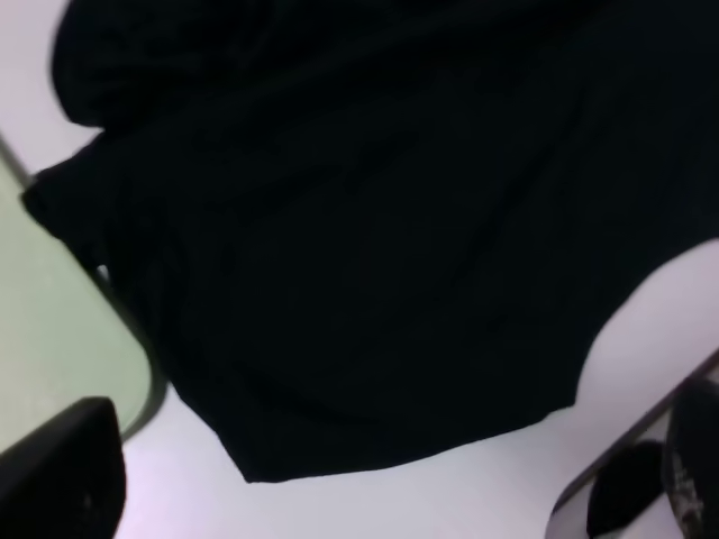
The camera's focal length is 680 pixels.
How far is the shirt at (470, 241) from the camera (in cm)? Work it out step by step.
True span ≈ 38.6 cm
Edges: (63, 241), (706, 241)
Span in pixels = 706 − 63 = 643 px
Depth = focal length × true span ÷ span in pixels = 680 × 38.6 ÷ 643 = 40.8 cm
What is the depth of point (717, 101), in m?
0.435
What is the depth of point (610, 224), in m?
0.421
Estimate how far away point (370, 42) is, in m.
0.418
